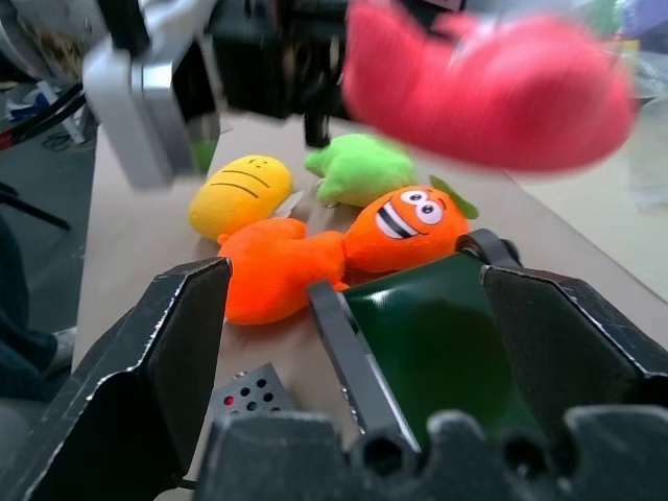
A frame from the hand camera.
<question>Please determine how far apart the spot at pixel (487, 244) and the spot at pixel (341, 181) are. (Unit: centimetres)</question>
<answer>14.4 cm</answer>
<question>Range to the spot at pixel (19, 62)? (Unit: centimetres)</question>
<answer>23.5 cm</answer>
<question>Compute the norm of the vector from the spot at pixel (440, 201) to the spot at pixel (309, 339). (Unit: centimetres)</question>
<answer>14.3 cm</answer>
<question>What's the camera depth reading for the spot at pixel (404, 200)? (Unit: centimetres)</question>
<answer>31.4 cm</answer>
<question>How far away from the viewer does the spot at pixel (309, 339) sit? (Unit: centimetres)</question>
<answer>27.8 cm</answer>
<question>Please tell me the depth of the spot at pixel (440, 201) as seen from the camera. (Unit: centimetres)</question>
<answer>31.6 cm</answer>
